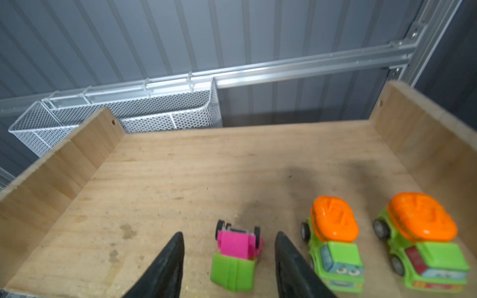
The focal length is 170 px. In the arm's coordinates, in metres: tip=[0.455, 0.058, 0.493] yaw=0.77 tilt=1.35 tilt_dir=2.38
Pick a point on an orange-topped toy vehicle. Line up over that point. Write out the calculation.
Orange-topped toy vehicle: at (415, 224)
Where the gripper would land: (231, 252)
Offset right in the picture ≈ 0.116 m
Offset up in the picture ≈ 0.010 m
Picture right, in the arm's axes = (cos(yaw), sin(yaw)) = (cos(0.77), sin(0.77)) = (0.718, 0.696)
Picture up, in the arm's axes = (-sin(yaw), cos(yaw)) = (-0.696, 0.718)
Move = offset right * picture right + offset up * picture up = 0.116 * (0.718, 0.696) + 0.010 * (-0.696, 0.718) = (0.076, 0.088) m
Target = tip + move = (0.455, 0.058) + (0.076, 0.088) = (0.531, 0.146) m
Distance to move = sqrt(0.076^2 + 0.088^2) = 0.116 m
Lined up already (within 0.02 m)? 0.116 >= 0.02, so no
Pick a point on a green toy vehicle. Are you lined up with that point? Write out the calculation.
Green toy vehicle: at (330, 230)
Where the gripper would land: (231, 252)
Offset right in the picture ≈ 0.065 m
Offset up in the picture ≈ 0.009 m
Picture right, in the arm's axes = (cos(yaw), sin(yaw)) = (cos(0.77), sin(0.77)) = (0.718, 0.696)
Picture up, in the arm's axes = (-sin(yaw), cos(yaw)) = (-0.696, 0.718)
Move = offset right * picture right + offset up * picture up = 0.065 * (0.718, 0.696) + 0.009 * (-0.696, 0.718) = (0.040, 0.052) m
Target = tip + move = (0.455, 0.058) + (0.040, 0.052) = (0.495, 0.110) m
Distance to move = sqrt(0.040^2 + 0.052^2) = 0.066 m
Lined up (within 0.02 m)? 0.066 >= 0.02, so no
